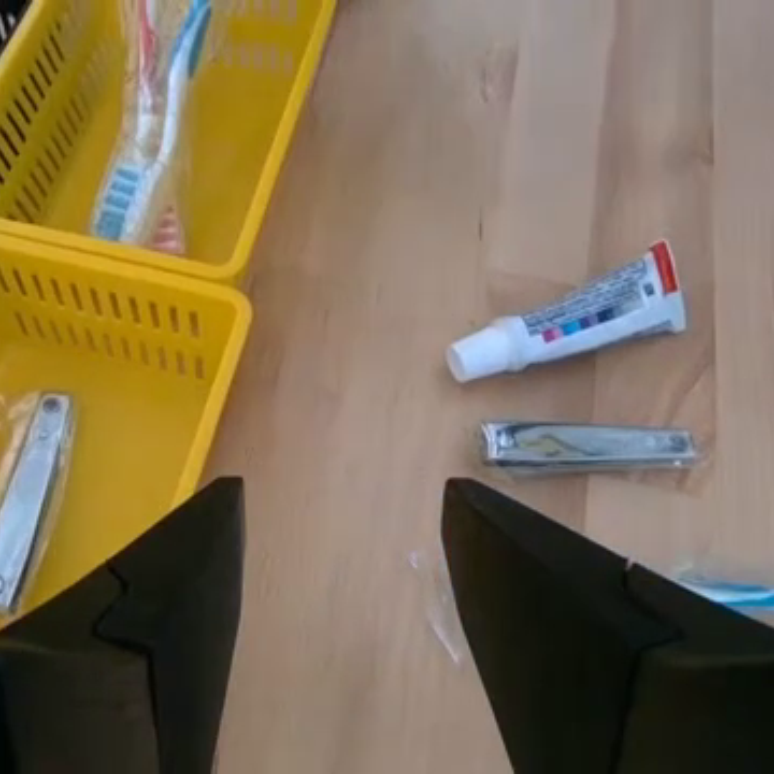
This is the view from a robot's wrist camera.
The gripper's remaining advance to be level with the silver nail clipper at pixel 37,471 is 12 cm.
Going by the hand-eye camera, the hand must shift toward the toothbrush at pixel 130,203 up.
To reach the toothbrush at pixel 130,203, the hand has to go left.
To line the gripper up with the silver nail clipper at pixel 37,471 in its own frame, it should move 10 cm left and 5 cm down.
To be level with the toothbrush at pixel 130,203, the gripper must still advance 17 cm.
